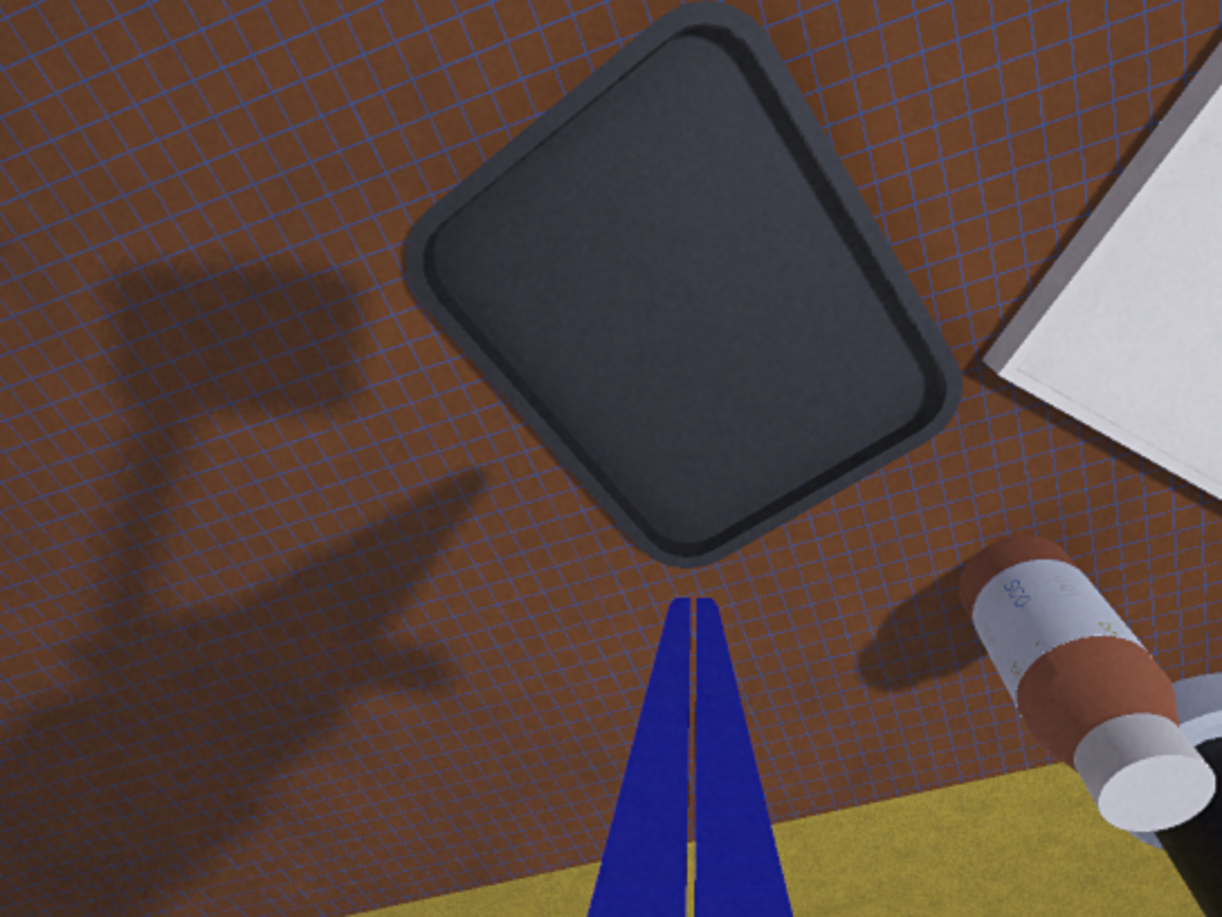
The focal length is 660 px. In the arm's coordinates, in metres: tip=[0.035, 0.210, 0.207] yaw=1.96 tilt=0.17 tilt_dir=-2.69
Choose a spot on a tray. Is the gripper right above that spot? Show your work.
Tray: pixel (688, 293)
Spot straight below the gripper: (700, 347)
Gap right in the picture ~ -0.004 m
Gap up in the picture ~ 0.018 m
Picture right, in the arm's axes = (cos(yaw), sin(yaw)) = (cos(1.96), sin(1.96)) = (-0.379, 0.925)
Picture up, in the arm's axes = (-sin(yaw), cos(yaw)) = (-0.925, -0.379)
Move = gap right * picture right + gap up * picture up = -0.004 * (-0.379, 0.925) + 0.018 * (-0.925, -0.379) = (-0.015, -0.011) m
New position = tip + move = (0.035, 0.210) + (-0.015, -0.011) = (0.020, 0.199) m
Distance to move = sqrt((-0.015)**2 + (-0.011)**2) = 0.019 m
Lined up (within 0.02 m)? 0.019 < 0.02, so yes
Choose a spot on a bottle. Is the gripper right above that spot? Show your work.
Bottle: pixel (1086, 684)
Spot straight below the gripper: (700, 347)
Gap right in the picture ~ 0.114 m
Gap up in the picture ~ -0.079 m
Picture right, in the arm's axes = (cos(yaw), sin(yaw)) = (cos(1.96), sin(1.96)) = (-0.379, 0.925)
Picture up, in the arm's axes = (-sin(yaw), cos(yaw)) = (-0.925, -0.379)
Move = gap right * picture right + gap up * picture up = 0.114 * (-0.379, 0.925) + (-0.079) * (-0.925, -0.379) = (0.030, 0.135) m
New position = tip + move = (0.035, 0.210) + (0.030, 0.135) = (0.065, 0.345) m
Distance to move = sqrt(0.030**2 + 0.135**2) = 0.138 m
Lined up (within 0.02 m)? 0.138 >= 0.02, so no
